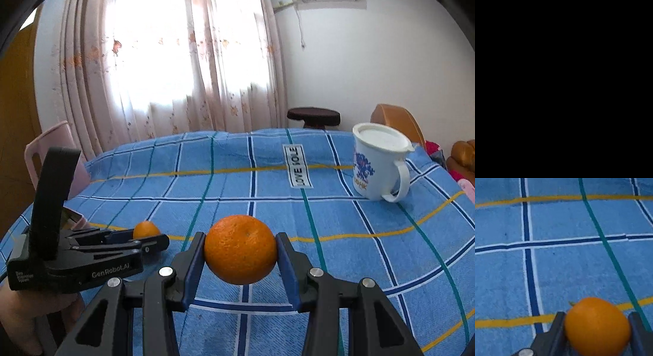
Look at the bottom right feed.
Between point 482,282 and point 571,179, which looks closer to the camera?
point 482,282

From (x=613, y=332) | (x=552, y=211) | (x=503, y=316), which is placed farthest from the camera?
(x=552, y=211)

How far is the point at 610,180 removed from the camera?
24.0cm

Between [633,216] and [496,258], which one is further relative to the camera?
[633,216]

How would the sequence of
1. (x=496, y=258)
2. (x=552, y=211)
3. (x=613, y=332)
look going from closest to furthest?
(x=613, y=332) < (x=496, y=258) < (x=552, y=211)

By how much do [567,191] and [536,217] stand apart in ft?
0.197

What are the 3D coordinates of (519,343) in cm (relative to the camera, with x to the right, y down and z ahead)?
(-3.2, 5.1, 12.1)

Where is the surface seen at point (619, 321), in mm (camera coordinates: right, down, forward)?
(30, 30, 99)

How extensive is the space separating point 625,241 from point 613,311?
110 mm

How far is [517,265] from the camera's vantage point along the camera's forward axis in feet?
0.546

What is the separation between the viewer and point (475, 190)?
8.92 inches

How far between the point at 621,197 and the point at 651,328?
0.185 metres

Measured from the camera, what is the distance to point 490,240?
0.187m

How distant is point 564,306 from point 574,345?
4.3 centimetres

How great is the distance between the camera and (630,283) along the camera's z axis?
15.5 centimetres

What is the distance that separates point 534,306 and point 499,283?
0.125 feet

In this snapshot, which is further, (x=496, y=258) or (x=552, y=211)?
(x=552, y=211)

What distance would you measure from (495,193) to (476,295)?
0.147m

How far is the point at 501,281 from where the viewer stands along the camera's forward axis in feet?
0.507

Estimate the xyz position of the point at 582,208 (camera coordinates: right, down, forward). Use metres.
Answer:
(0.021, -0.072, 0.227)

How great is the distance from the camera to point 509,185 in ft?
0.756

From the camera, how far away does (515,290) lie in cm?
14.9

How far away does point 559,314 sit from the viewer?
114mm
